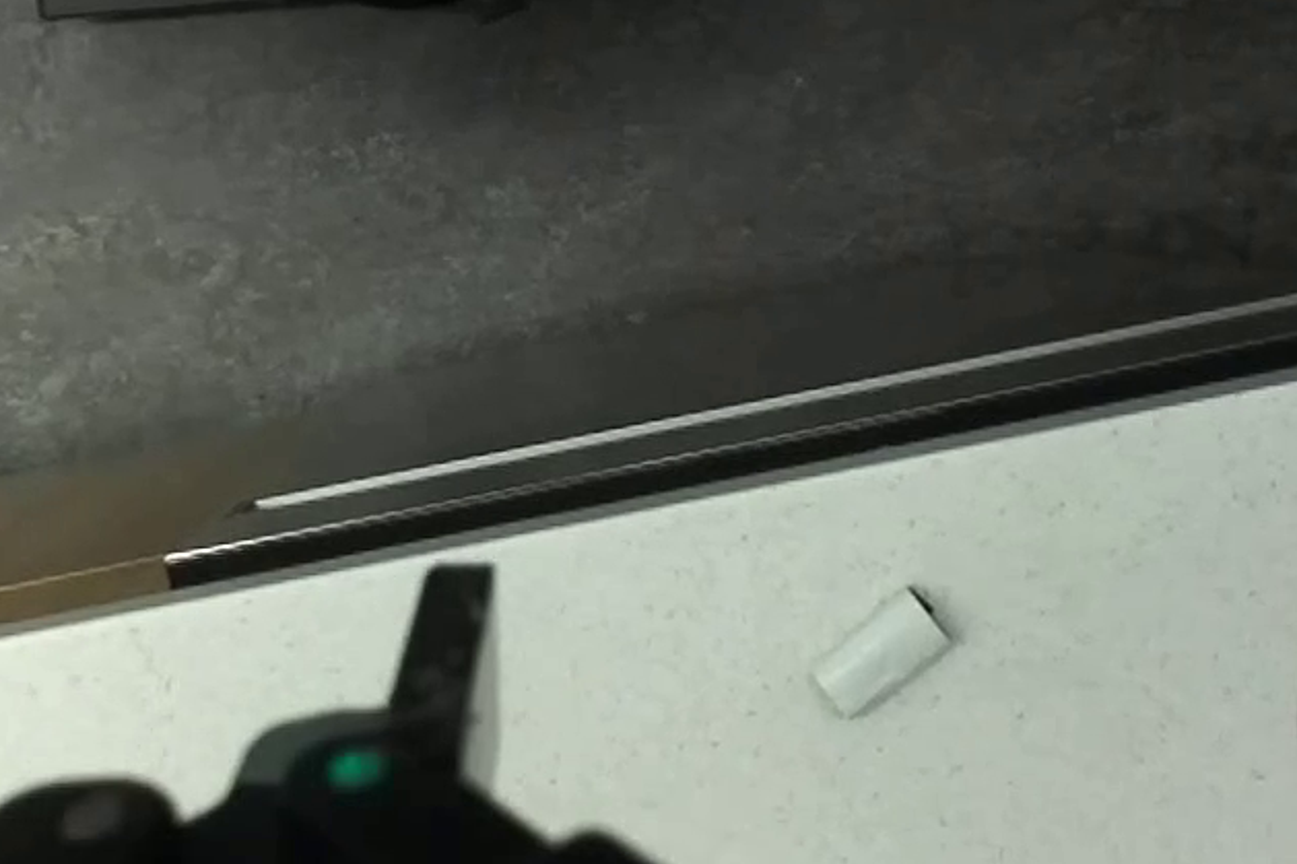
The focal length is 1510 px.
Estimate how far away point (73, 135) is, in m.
1.53
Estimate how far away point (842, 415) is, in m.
0.70
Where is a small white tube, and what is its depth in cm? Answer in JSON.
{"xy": [898, 640], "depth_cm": 59.8}
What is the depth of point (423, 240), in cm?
154.1
